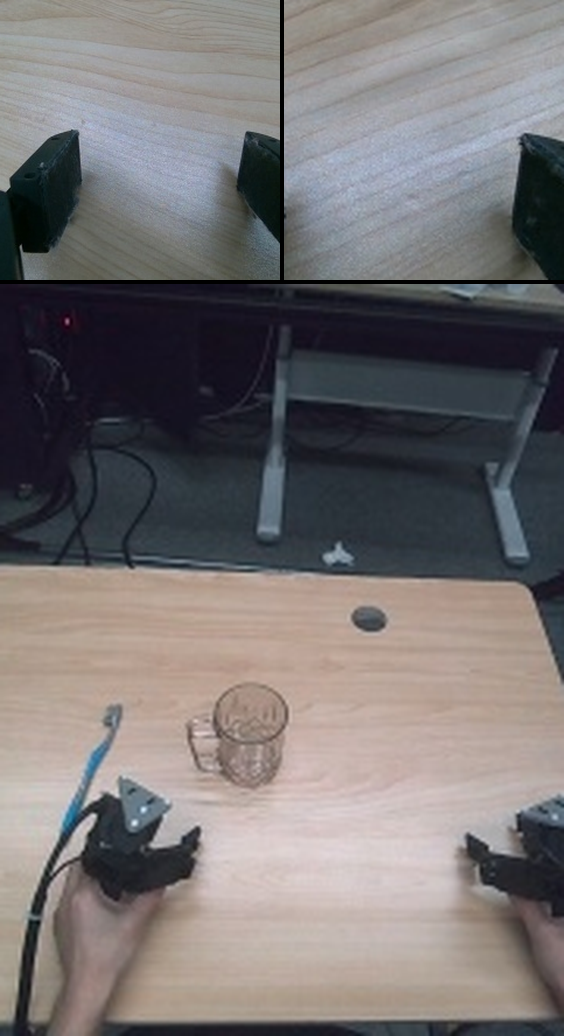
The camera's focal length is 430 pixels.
What's the camera depth reading for the spot at (336, 241)? 102 millimetres.
What's farther from the viewpoint: the spot at (511, 52) or the spot at (404, 173)? The spot at (511, 52).
Say how far the spot at (382, 60) is from the spot at (336, 241). 58 millimetres.
Between the spot at (332, 3) and the spot at (525, 193), which is further from where the shot was taken? The spot at (332, 3).
Looking at this photo, what's the depth of the spot at (382, 60)? 132 millimetres.
I want to know how far the spot at (368, 80) is from the camera. 128 millimetres.
